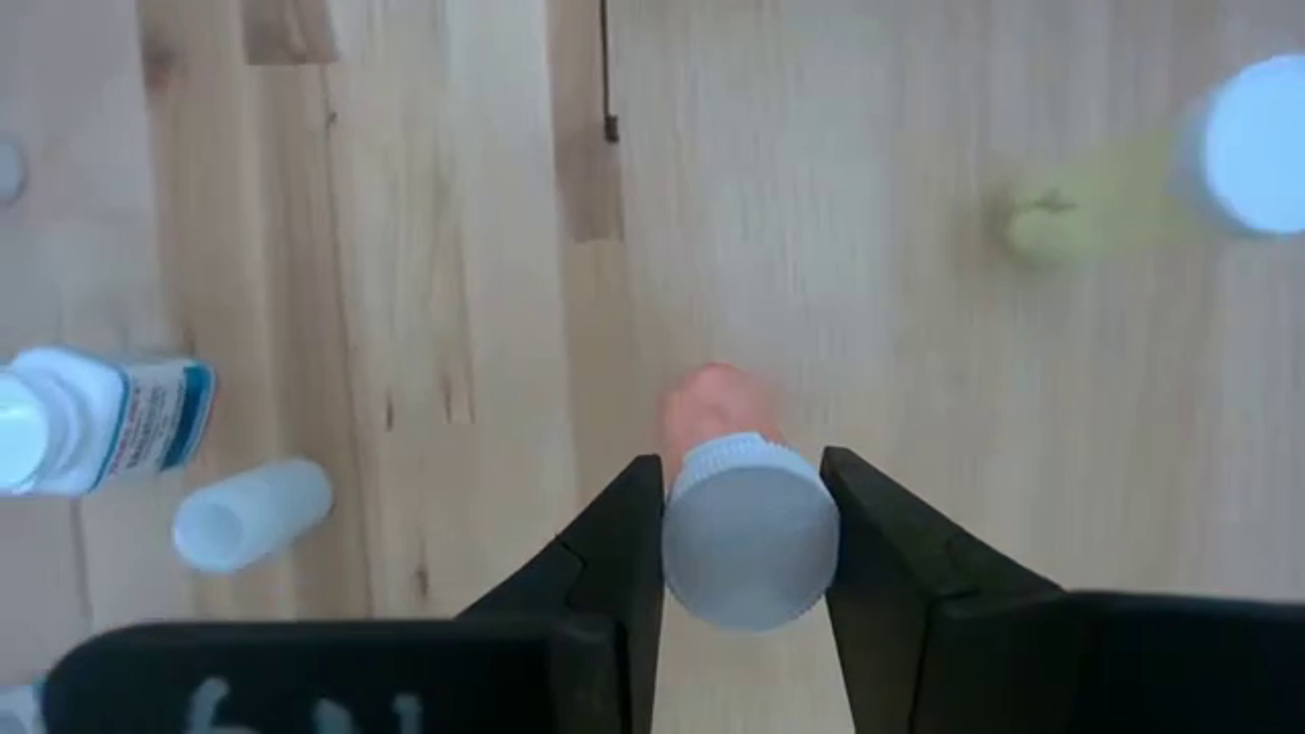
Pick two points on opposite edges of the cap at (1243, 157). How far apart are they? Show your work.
True size ≈ 2.4 cm
Edge pixels: (1243, 70), (1243, 233)
Size in the image = 233 - 70 = 163 px
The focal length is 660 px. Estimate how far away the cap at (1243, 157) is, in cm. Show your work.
Distance = focal length · true size / size in the image = 660 · 2.4 / 163 = 9.7 cm
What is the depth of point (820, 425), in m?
0.16
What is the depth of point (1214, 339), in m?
0.16
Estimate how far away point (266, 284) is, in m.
0.29
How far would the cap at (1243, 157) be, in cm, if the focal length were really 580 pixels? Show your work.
Distance = focal length · true size / size in the image = 580 · 2.4 / 163 = 8.5 cm
